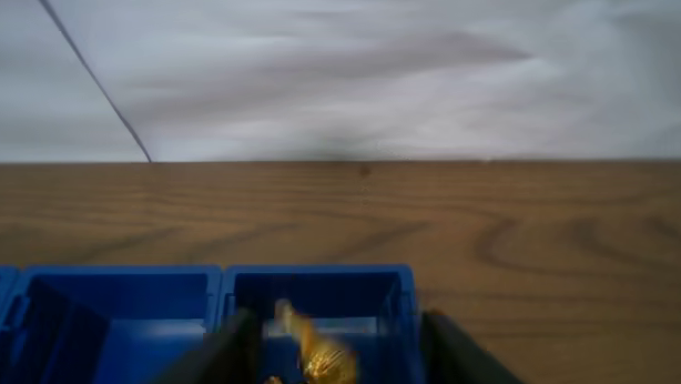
viewer distance to the spot at [674, 181]: 0.35 metres.
proximity winner the spot at [197, 229] vs the spot at [270, 268]: The spot at [270, 268].
the spot at [664, 290] camera depth: 0.28 metres.
camera depth of the spot at [618, 311]: 0.27 metres.
the spot at [48, 291] z distance from camera: 0.19 metres.
